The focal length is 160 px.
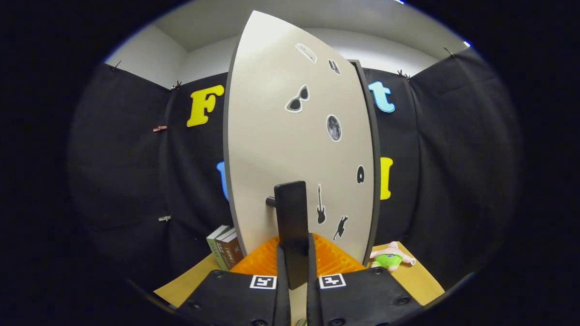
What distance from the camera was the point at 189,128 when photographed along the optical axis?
806 millimetres

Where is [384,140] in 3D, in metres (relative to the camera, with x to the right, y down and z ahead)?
(0.643, -0.182, 0.929)

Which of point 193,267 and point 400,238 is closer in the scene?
point 193,267

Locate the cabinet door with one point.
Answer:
(275,132)

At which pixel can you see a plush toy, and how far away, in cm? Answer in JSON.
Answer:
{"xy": [390, 258], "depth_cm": 48.0}

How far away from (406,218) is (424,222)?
0.591 ft

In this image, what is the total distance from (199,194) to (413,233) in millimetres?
1677

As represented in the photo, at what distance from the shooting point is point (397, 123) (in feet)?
2.98

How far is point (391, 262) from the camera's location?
1.507 feet

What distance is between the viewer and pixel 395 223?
98.4 centimetres

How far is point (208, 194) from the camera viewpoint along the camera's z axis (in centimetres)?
82.0

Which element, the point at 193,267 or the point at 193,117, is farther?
the point at 193,117

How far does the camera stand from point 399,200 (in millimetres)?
965

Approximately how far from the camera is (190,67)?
2.892ft

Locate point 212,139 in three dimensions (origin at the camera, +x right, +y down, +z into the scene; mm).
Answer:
(-435, -150, 804)

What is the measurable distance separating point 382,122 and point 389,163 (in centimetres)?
33.4

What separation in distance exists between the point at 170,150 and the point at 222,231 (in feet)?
2.26

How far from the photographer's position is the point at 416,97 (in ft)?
2.77

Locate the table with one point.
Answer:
(422, 281)
